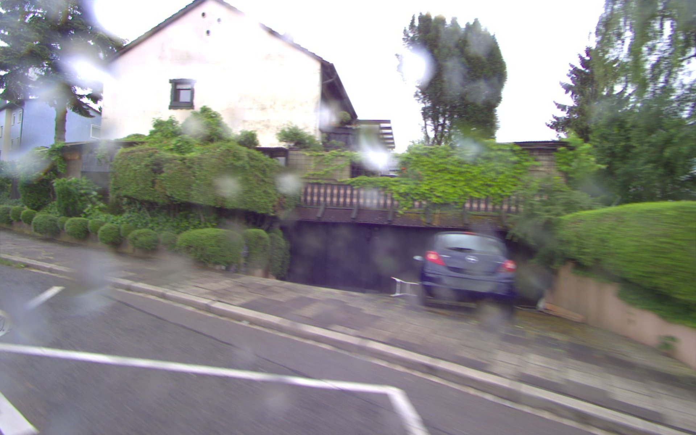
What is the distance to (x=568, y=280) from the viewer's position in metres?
8.73

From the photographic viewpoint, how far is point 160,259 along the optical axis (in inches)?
331

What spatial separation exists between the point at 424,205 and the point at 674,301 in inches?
254

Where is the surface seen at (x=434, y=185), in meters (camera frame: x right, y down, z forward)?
(2.54, -1.20, 10.76)

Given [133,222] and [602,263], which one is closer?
[602,263]

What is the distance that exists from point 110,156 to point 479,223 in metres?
10.7

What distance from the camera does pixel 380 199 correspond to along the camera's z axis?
36.4 feet

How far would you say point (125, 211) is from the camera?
9.97m

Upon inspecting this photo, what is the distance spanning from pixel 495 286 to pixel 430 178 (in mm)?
5498

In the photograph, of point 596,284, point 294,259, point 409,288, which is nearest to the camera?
point 596,284

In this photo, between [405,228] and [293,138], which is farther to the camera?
[293,138]

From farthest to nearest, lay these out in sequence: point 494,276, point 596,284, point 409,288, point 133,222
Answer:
1. point 409,288
2. point 133,222
3. point 596,284
4. point 494,276

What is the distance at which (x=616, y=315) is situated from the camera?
648cm

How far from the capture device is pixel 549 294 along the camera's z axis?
32.8 ft

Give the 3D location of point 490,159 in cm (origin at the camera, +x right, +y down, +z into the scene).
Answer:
(413, -191, 1049)

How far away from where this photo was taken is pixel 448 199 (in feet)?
35.0

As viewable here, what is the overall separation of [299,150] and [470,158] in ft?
18.8

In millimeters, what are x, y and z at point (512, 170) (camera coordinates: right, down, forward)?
(4712, -1583, 10382)

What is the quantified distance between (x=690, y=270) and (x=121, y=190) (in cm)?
1046

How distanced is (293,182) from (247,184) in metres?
2.06

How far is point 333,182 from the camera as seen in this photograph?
11.5 meters

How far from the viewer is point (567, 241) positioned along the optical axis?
24.9ft

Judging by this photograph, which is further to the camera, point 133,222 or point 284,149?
point 284,149
